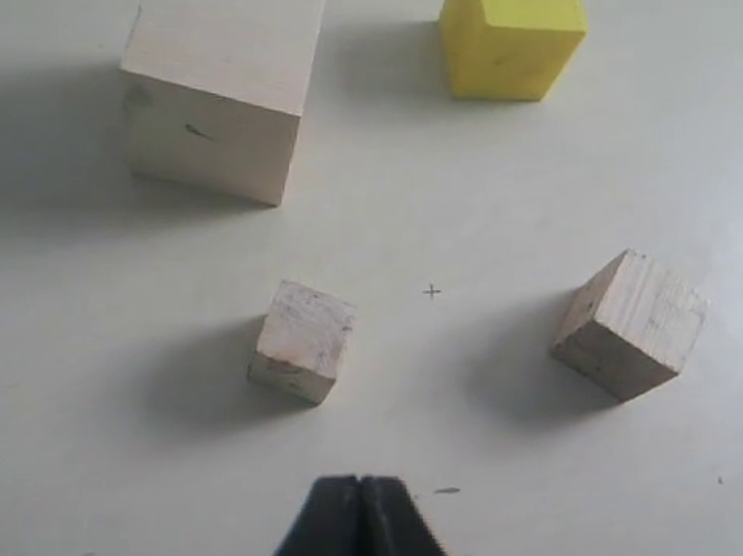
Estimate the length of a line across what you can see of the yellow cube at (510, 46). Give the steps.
True size ≈ 7.7 cm
Endpoints: (445, 46), (577, 46)
Size in pixels = 577 − 445 = 132 px
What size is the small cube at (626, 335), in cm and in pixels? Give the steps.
True size ≈ 6.6 cm
Endpoints: (595, 382), (669, 272)
Size in pixels = √((669 − 595)² + (382 − 272)²) = 133 px
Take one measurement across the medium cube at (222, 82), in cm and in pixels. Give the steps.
True size ≈ 7.8 cm
Endpoints: (122, 62), (303, 99)
Size in pixels = √((303 − 122)² + (99 − 62)²) = 185 px
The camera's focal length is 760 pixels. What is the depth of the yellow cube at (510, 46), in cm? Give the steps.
Depth = focal length × true size ÷ size in pixels = 760 × 7.7 ÷ 132 = 44.3 cm
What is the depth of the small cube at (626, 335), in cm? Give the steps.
Depth = focal length × true size ÷ size in pixels = 760 × 6.6 ÷ 133 = 37.7 cm
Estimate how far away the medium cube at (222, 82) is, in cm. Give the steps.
Depth = focal length × true size ÷ size in pixels = 760 × 7.8 ÷ 185 = 32.0 cm
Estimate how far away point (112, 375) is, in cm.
35.8
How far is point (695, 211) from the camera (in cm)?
46.9
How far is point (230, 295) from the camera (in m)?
0.385
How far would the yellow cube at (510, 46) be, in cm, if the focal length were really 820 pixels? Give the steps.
Depth = focal length × true size ÷ size in pixels = 820 × 7.7 ÷ 132 = 47.8 cm
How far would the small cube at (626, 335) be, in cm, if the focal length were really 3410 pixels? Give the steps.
Depth = focal length × true size ÷ size in pixels = 3410 × 6.6 ÷ 133 = 169.2 cm
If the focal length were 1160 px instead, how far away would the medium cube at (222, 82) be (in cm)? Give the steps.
Depth = focal length × true size ÷ size in pixels = 1160 × 7.8 ÷ 185 = 48.9 cm
